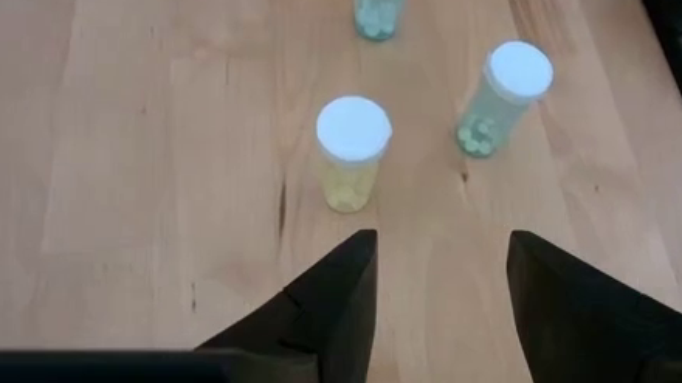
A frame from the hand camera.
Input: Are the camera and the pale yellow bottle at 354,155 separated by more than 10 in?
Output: no
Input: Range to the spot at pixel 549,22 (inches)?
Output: I'd estimate 11.9 in.
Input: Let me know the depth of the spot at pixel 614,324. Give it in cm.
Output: The spot at pixel 614,324 sits about 6.2 cm away.
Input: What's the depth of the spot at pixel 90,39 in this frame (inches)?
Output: About 10.6 in from the camera.
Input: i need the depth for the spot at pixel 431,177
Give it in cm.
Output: I'd estimate 25.1 cm.
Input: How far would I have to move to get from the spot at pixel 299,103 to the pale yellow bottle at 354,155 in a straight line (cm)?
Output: The distance is about 9.2 cm.
